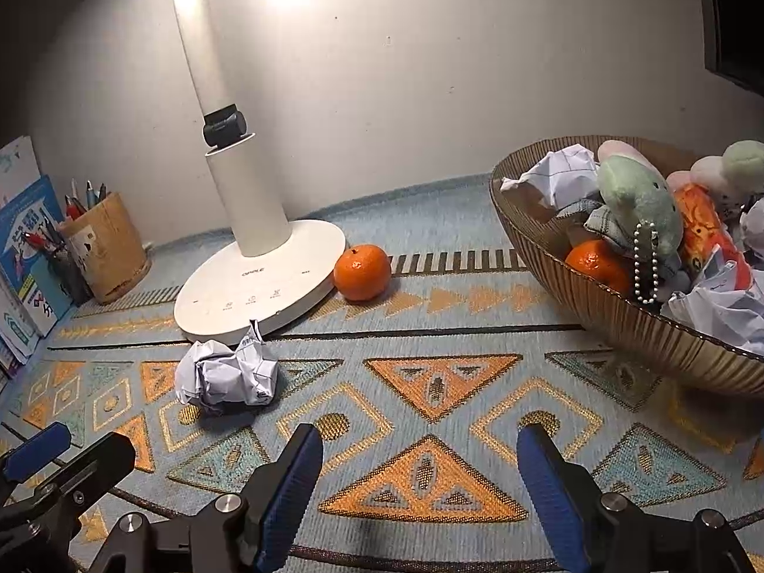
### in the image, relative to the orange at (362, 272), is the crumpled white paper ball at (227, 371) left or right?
left

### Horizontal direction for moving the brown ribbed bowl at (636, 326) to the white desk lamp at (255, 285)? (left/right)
left

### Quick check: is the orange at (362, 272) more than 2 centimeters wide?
yes

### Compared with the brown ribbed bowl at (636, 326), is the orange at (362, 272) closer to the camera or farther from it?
farther

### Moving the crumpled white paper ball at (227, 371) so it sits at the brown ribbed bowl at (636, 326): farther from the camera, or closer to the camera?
closer

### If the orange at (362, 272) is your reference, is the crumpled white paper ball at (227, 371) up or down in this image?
down

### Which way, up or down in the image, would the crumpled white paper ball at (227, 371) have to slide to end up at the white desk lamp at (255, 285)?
up

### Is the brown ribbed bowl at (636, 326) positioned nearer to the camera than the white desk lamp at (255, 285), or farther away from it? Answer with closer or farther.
closer

